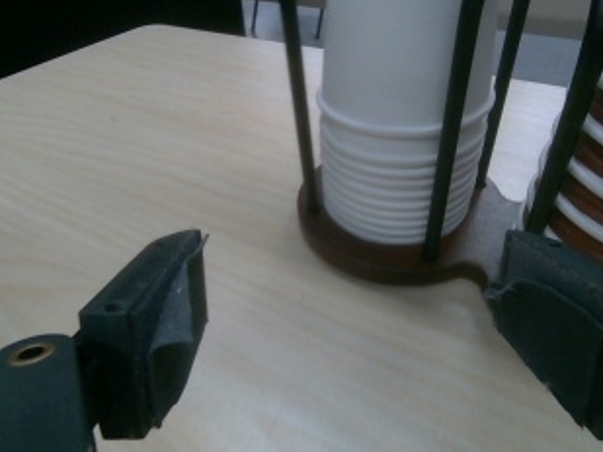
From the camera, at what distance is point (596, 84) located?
0.366 ft

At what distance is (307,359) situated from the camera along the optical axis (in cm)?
17.1

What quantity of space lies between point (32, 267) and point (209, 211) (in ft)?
0.315

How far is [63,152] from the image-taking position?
31.4 cm

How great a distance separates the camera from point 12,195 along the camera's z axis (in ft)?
0.908

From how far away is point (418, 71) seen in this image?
0.489 ft

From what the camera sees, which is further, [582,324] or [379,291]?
[379,291]

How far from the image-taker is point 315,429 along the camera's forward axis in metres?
0.150

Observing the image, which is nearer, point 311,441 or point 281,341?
point 311,441

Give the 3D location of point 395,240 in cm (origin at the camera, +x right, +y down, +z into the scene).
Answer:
(4.4, 0.7, 19.7)

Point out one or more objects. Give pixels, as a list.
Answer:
- black wire holder (383,262)

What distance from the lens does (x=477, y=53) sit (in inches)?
5.78

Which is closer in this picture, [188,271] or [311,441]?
[188,271]

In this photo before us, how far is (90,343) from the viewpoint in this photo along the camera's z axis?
64mm

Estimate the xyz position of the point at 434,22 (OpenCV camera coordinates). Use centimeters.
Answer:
(4.4, -6.8, 14.0)

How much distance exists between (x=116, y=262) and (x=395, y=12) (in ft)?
0.578

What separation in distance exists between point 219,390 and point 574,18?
1.434 metres

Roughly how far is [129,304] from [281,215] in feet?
0.584
